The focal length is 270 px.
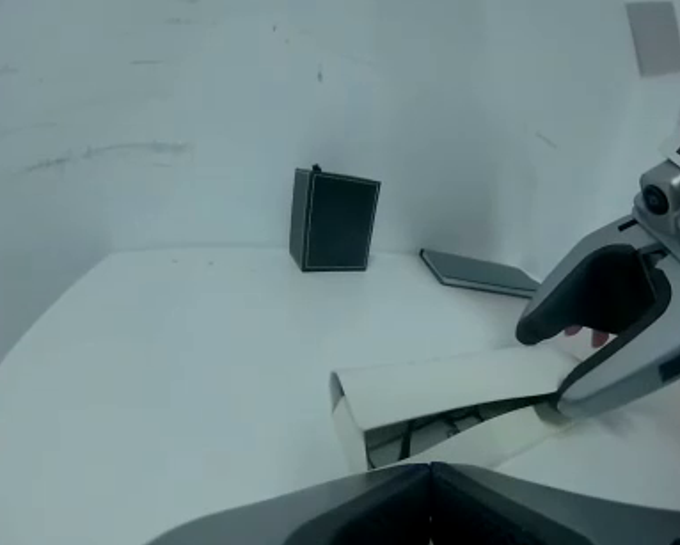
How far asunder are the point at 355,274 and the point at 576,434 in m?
0.310

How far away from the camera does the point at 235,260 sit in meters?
0.380

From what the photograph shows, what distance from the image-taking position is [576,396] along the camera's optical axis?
8.6cm

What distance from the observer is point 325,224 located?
33.9cm

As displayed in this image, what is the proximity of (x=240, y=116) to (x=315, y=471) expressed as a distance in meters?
0.427

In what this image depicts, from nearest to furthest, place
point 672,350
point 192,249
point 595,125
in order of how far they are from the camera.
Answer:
point 672,350
point 192,249
point 595,125

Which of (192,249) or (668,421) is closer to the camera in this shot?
(668,421)

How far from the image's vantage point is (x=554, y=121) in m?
0.470

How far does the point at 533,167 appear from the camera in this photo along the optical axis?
50.1 cm

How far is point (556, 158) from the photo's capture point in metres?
0.504

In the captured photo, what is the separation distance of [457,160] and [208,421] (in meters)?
0.521

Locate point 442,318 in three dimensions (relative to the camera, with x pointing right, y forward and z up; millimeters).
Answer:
(111, 276, -49)

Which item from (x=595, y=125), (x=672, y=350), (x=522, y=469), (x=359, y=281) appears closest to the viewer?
(x=672, y=350)

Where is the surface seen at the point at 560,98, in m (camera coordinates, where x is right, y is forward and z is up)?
(0.453, 0.451, 0.441)

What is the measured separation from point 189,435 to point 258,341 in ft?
0.304

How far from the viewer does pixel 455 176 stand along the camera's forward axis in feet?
1.555

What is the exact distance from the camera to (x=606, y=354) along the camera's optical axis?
83 mm

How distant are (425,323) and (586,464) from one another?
0.194 meters

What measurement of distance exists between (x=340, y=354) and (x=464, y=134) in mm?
458

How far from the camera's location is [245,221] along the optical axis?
42.4cm

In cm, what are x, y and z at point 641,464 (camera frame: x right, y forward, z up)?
(21.4, 7.9, -13.5)

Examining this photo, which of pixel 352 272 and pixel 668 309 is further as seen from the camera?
pixel 352 272
